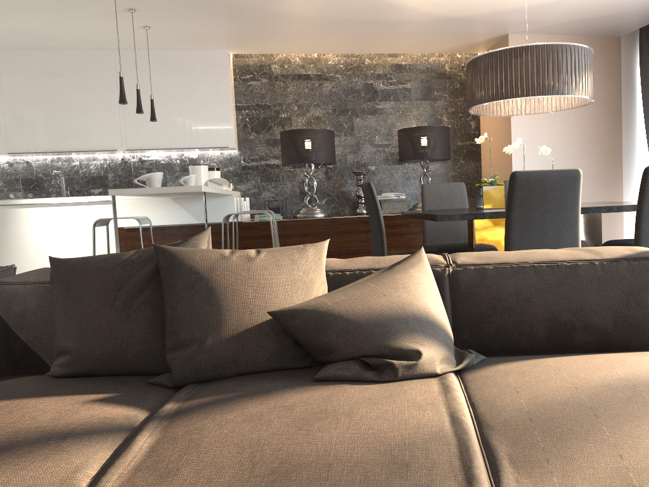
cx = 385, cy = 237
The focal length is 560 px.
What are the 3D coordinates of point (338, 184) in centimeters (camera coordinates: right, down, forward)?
(-55, -63, 655)

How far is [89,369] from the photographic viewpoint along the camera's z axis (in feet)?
4.73

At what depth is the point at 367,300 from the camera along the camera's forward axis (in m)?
1.40

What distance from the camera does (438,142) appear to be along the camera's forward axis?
609 cm

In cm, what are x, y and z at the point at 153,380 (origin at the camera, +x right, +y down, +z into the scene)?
(-57, 35, 137)

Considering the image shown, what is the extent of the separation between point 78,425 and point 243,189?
5427 mm

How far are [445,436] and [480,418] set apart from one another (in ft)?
0.37

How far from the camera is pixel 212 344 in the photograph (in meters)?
1.37

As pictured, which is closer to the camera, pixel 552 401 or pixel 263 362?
pixel 552 401

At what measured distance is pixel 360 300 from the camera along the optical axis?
4.60 feet

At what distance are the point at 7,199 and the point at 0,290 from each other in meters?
5.20

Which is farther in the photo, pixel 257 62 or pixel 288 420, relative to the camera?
pixel 257 62

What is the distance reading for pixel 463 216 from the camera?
3.07 m

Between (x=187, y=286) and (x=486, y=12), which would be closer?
(x=187, y=286)

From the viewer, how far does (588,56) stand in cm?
337

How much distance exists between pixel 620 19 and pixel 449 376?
5.29 metres

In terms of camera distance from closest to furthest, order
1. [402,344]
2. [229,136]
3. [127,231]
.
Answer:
[402,344], [127,231], [229,136]

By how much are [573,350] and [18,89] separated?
240 inches

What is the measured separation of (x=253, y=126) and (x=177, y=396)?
5.44m

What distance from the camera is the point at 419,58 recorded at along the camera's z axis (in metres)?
6.60

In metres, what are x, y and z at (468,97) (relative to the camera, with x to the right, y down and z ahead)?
(0.54, -0.91, 3.62)

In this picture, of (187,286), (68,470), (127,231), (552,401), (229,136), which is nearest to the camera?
(68,470)

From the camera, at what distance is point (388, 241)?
597 cm
